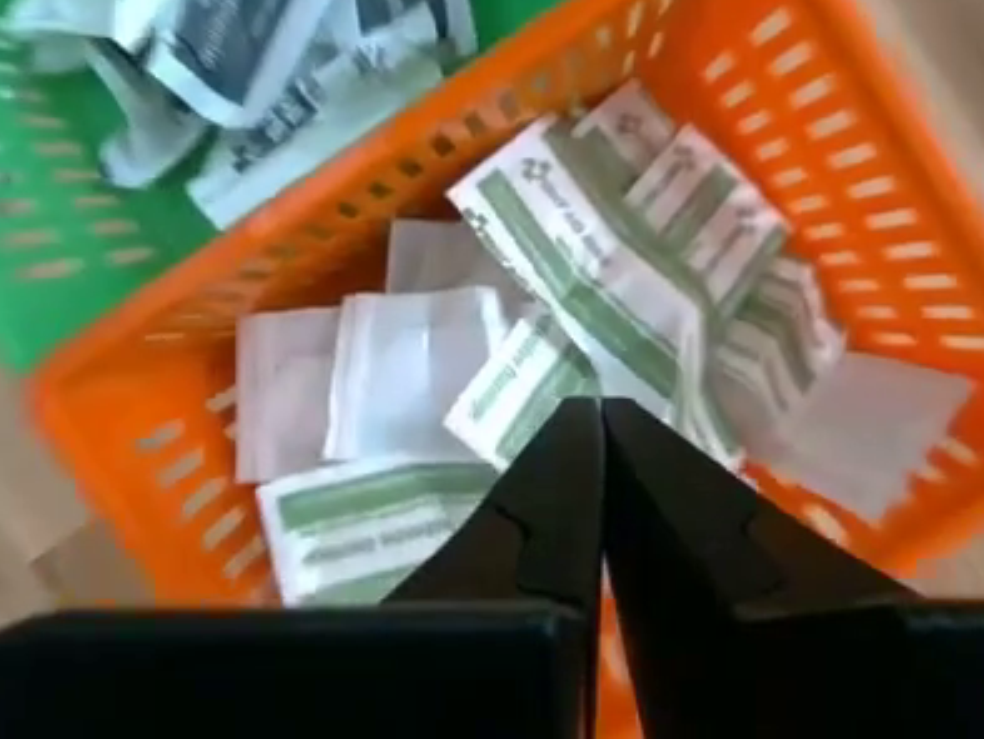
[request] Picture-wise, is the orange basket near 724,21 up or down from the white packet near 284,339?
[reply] up
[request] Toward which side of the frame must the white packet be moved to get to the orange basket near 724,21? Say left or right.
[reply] right
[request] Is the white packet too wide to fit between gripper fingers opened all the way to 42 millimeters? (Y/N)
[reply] N
